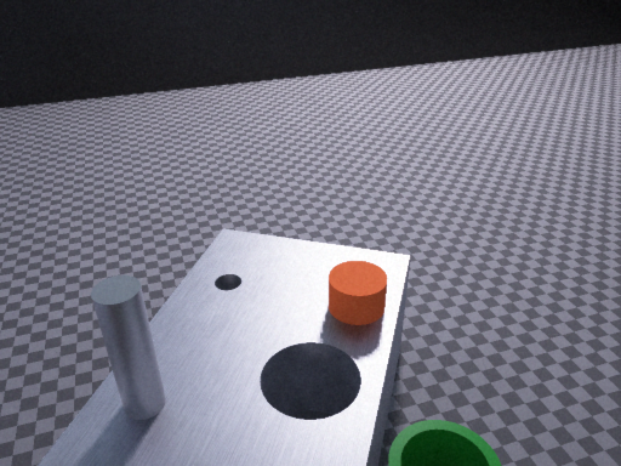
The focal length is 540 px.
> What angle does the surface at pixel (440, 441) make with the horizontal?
Around 84°
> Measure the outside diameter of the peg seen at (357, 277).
Around 30 mm
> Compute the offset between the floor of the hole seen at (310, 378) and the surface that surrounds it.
Around 49 mm
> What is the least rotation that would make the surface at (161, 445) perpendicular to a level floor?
Around 90°
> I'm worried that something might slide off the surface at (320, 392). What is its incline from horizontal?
Around 90°
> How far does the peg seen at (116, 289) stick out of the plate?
Around 62 mm
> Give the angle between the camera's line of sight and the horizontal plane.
Around 32°
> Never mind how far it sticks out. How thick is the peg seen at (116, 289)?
Around 17 mm
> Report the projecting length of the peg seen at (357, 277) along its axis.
Around 19 mm
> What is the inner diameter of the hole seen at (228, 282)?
Around 15 mm
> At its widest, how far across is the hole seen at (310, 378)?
Around 45 mm
